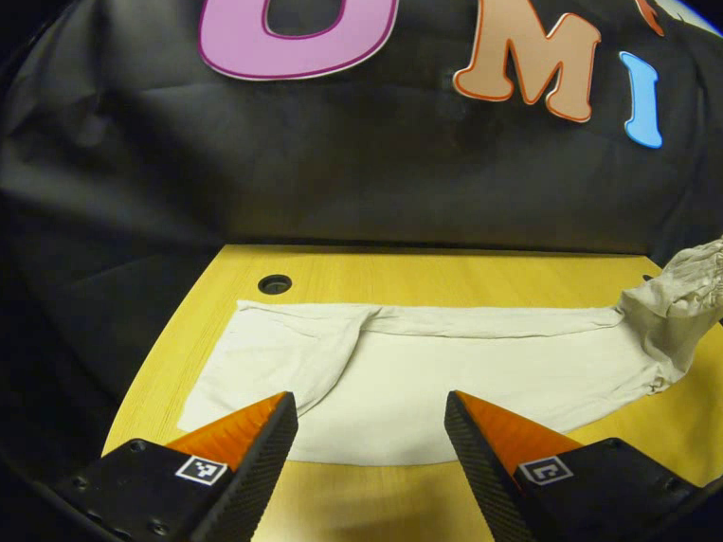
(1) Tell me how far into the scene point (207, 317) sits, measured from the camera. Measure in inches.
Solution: 15.1 in
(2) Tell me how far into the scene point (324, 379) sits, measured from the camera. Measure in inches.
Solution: 11.3 in
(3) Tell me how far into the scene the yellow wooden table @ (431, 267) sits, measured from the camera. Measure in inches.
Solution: 19.9 in
